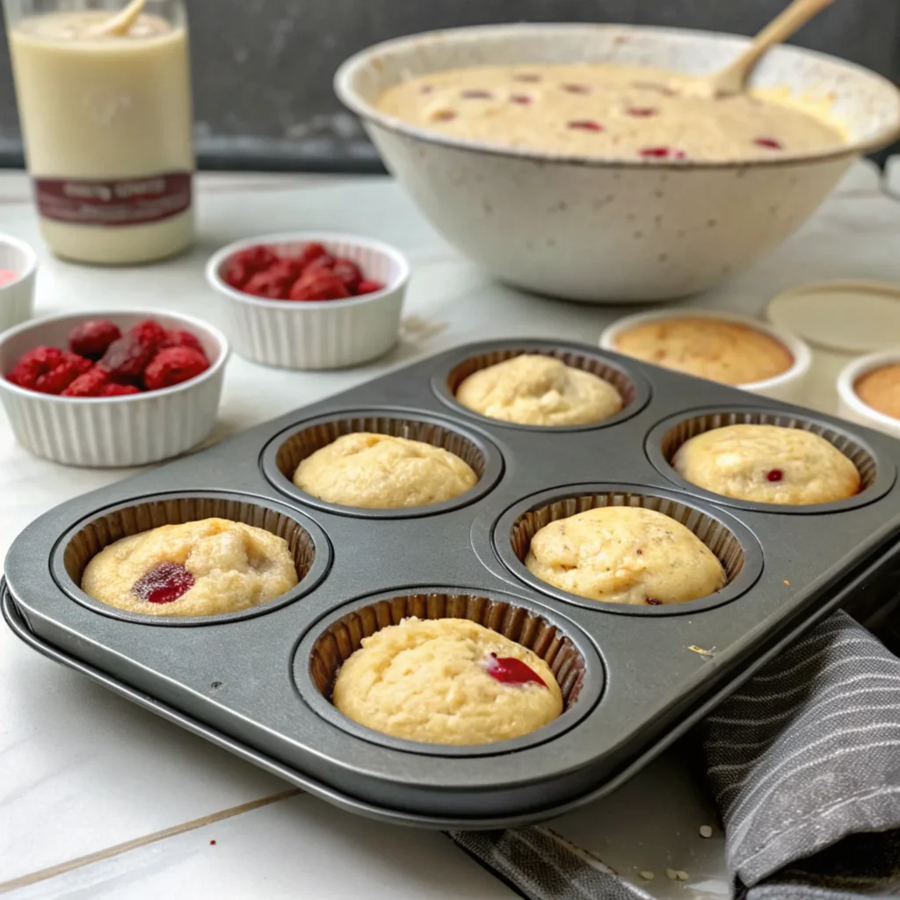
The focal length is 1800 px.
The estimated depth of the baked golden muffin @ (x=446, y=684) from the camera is 48.8 cm.
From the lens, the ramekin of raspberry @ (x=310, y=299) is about 68.7 cm away.
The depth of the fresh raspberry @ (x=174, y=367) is 62.0 cm.
